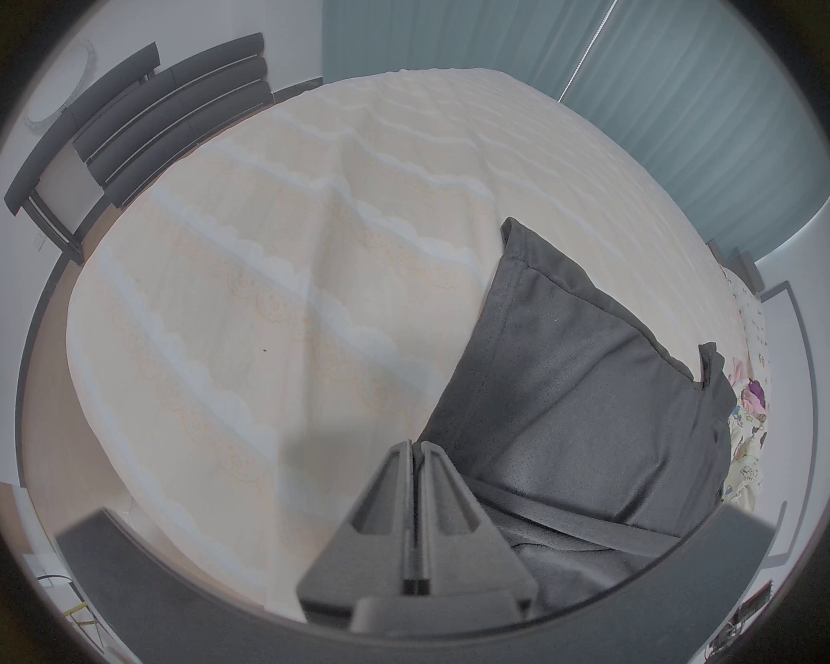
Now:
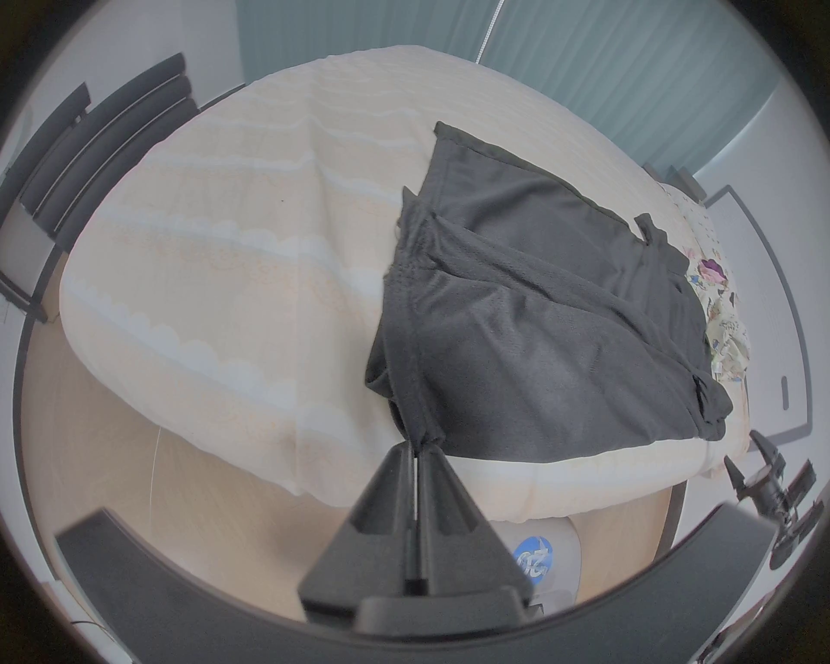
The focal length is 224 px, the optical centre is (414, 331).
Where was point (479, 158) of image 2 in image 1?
[552, 293]
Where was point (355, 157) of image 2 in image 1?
[379, 277]
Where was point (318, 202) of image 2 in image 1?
[305, 384]
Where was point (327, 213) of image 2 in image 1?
[315, 404]
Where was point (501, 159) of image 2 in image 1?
[580, 294]
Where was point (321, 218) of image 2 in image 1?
[305, 420]
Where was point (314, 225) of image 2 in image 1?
[295, 430]
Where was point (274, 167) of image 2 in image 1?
[269, 275]
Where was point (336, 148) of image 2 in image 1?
[358, 251]
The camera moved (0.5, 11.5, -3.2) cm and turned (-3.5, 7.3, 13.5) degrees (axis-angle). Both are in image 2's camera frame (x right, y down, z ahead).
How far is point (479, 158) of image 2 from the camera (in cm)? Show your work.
Same point in image 1: (552, 293)
Lens distortion: too large to triangulate
Estimated depth ≈ 18.0 cm
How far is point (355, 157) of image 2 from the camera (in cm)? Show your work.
Same point in image 1: (379, 277)
Lens distortion: too large to triangulate
Estimated depth ≈ 15.7 cm
